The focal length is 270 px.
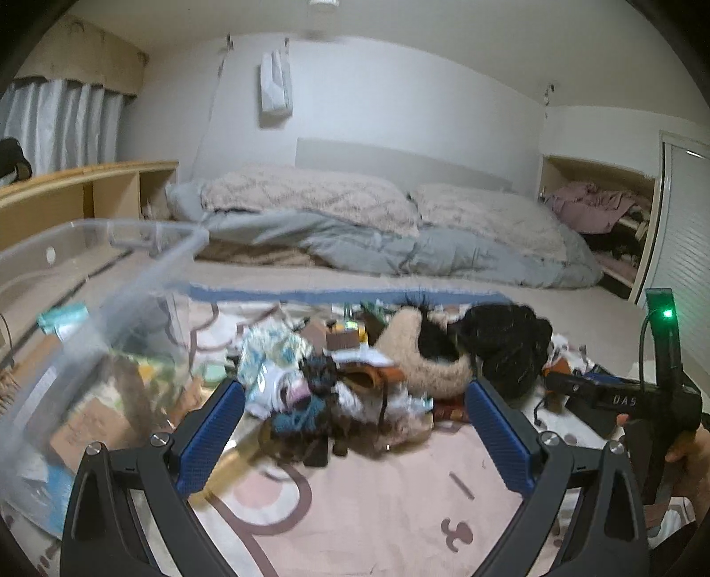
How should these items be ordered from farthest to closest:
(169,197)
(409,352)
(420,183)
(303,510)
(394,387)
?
(420,183) → (169,197) → (409,352) → (394,387) → (303,510)

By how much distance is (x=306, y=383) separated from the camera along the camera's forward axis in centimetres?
26.6

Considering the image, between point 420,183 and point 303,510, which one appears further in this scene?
point 420,183

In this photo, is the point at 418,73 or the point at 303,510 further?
the point at 418,73

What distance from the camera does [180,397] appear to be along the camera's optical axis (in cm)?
22.3

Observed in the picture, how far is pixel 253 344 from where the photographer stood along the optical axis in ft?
0.946

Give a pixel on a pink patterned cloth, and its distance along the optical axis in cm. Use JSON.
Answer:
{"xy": [377, 511], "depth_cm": 19.3}

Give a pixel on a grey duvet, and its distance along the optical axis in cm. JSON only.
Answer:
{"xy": [400, 240], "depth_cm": 78.5}

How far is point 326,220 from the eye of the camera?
74.4cm

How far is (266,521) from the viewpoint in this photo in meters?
0.171

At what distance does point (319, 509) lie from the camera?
19.1 cm

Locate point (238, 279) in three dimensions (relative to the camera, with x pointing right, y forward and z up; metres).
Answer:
(-0.281, 0.631, 0.061)

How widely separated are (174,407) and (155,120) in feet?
4.371

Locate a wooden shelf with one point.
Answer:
(80, 195)

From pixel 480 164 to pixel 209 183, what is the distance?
1254mm

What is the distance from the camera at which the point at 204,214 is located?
0.663 metres

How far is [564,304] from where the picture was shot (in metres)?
0.702

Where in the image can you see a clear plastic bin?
(89, 337)

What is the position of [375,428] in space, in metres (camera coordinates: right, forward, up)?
(0.024, 0.263, -0.129)

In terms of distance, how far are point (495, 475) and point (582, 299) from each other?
89.6cm

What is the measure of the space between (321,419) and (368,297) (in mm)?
377
